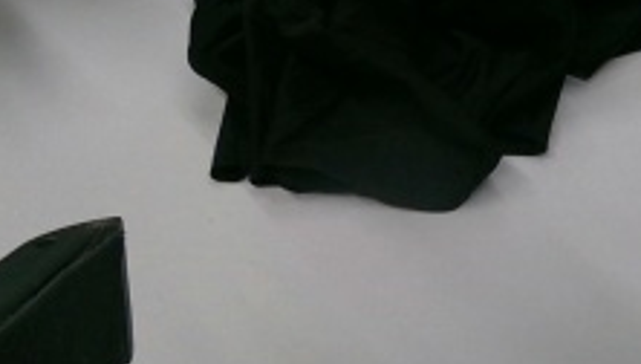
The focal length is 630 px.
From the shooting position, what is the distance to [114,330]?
0.087m

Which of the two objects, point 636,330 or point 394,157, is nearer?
point 636,330

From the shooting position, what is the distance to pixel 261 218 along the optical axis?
232 millimetres

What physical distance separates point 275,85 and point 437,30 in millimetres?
70

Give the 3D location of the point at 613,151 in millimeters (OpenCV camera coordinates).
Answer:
(108, -11, 223)

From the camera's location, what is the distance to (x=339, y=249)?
8.48 inches

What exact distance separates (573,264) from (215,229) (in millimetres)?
125

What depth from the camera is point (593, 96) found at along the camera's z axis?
0.243m

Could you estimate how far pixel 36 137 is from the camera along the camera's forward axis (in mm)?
289

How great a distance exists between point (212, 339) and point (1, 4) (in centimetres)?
27.9

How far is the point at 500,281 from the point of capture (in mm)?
195

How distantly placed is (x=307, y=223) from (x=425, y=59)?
0.280ft

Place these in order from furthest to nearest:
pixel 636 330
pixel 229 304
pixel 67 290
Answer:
pixel 229 304, pixel 636 330, pixel 67 290

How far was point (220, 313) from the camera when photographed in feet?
0.680

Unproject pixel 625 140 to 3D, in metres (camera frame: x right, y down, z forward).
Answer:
(0.114, -0.016, 0.225)

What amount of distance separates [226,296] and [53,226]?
0.271 ft

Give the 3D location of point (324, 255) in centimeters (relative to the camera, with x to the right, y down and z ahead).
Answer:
(0.2, 2.5, 21.5)

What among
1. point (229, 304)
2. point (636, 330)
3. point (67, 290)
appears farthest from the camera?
point (229, 304)

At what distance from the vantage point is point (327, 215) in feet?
0.744

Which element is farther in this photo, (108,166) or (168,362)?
(108,166)

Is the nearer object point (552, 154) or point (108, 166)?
point (552, 154)

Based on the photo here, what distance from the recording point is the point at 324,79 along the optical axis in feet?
0.780

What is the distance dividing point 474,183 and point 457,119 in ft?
0.080
